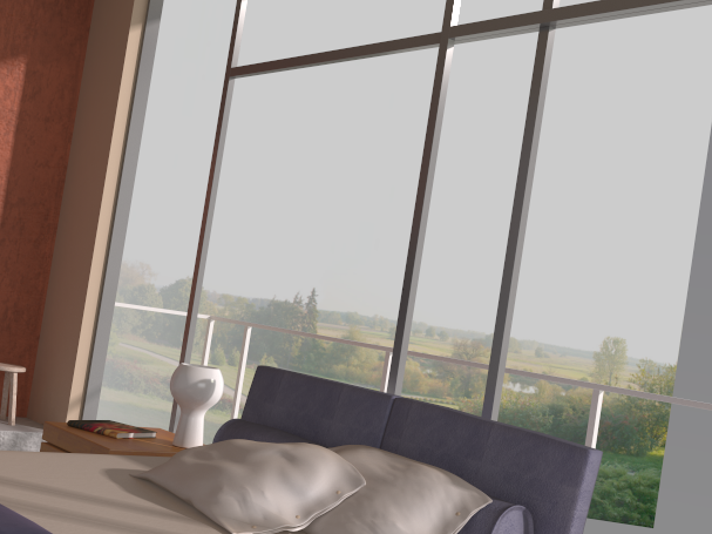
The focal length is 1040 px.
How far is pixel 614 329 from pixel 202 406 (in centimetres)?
1988

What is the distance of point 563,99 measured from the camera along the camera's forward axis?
2336cm

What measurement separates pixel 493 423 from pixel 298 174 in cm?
2032

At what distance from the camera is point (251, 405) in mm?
4115

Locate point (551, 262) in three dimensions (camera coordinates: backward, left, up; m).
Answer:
(-23.15, -4.37, 0.10)

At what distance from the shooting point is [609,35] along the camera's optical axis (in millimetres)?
23424

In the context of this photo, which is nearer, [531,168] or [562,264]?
[531,168]

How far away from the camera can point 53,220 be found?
6.64 m

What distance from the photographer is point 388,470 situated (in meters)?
3.08

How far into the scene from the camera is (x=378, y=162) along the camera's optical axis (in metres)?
23.3

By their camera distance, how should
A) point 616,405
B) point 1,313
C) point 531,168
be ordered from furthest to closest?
point 616,405 → point 1,313 → point 531,168

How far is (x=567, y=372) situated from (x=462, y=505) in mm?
20662

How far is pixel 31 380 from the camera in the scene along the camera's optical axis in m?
6.60

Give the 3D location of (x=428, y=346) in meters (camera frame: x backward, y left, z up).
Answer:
(-23.06, -1.62, -1.77)

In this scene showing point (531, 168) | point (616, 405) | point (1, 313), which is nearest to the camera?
point (531, 168)

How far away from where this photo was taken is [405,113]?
919 inches

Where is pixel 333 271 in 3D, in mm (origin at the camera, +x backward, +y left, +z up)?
(-23150, 494, -107)

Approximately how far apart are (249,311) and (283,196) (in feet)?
8.76

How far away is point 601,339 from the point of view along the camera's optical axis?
23.1 m

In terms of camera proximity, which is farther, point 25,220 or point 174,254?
point 174,254

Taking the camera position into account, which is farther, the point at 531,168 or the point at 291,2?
the point at 291,2

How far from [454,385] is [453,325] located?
1.33m

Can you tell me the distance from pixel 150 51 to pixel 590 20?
3372mm
